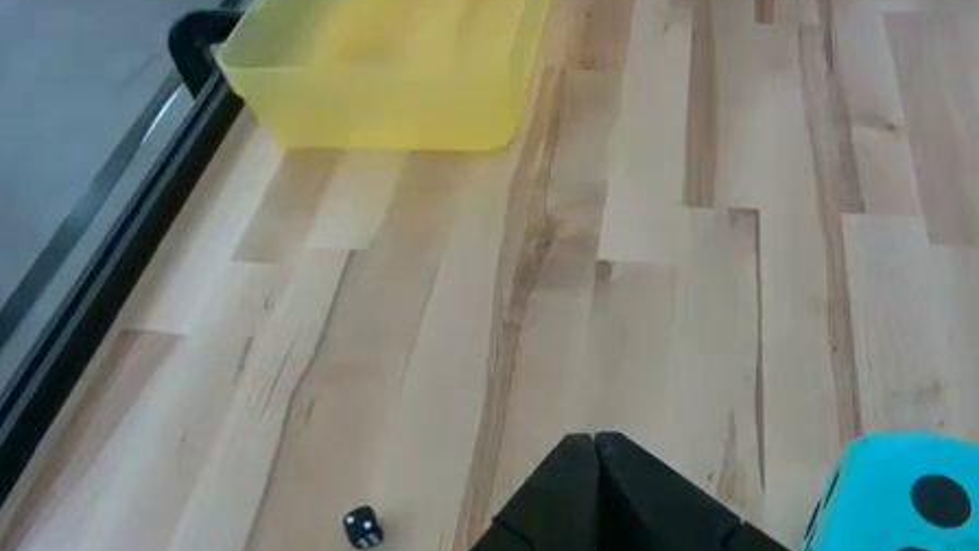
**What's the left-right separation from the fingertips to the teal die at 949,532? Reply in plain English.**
The lateral offset of the teal die at 949,532 from the gripper fingertips is 4.5 in to the right.

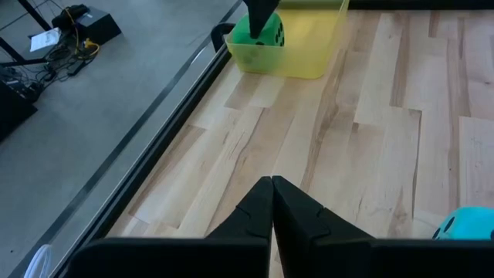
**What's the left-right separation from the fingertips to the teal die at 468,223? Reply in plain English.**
The lateral offset of the teal die at 468,223 from the gripper fingertips is 6.5 in to the right.

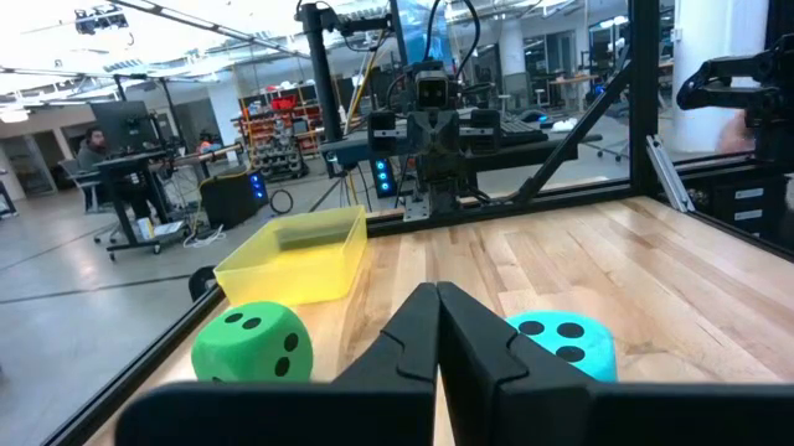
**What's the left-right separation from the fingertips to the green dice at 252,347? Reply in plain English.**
The lateral offset of the green dice at 252,347 from the gripper fingertips is 5.2 in to the left.

